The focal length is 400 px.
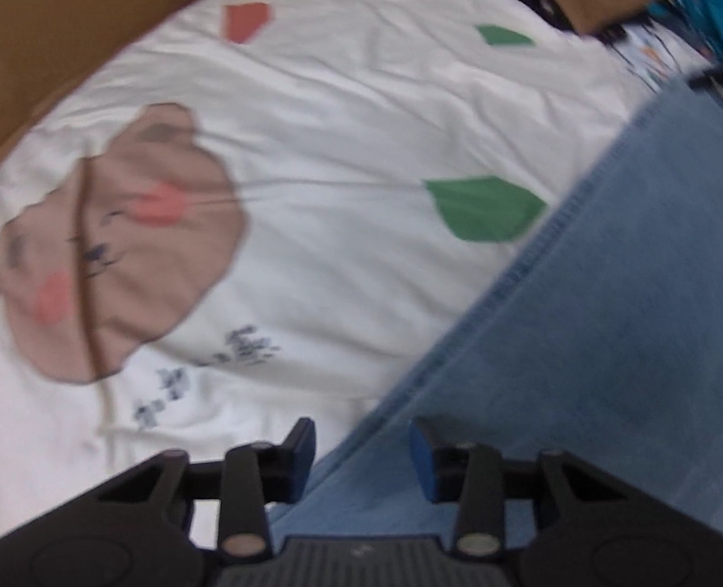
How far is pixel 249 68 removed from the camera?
26.7 centimetres

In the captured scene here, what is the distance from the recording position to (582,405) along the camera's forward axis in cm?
16.9

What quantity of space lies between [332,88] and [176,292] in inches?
6.82

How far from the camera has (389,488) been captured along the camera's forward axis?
0.535ft

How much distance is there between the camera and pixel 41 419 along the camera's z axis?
0.182 m

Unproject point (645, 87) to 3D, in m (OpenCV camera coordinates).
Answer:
(0.259, -0.197, 0.258)

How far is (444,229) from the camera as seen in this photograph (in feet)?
0.707

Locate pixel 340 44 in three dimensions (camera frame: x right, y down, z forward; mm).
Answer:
(-17, -201, 274)

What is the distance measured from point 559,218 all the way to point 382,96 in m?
0.142

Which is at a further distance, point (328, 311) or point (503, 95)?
point (503, 95)

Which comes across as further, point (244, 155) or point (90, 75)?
point (90, 75)

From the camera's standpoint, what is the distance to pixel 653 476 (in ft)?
0.504

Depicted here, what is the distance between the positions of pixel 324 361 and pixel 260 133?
15.5cm

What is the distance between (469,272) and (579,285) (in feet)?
0.201

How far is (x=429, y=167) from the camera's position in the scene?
230 millimetres

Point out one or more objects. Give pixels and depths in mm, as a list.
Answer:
- blue denim jeans [636,288]: 188 mm

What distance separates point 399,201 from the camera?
0.222m

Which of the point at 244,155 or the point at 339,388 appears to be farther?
the point at 244,155
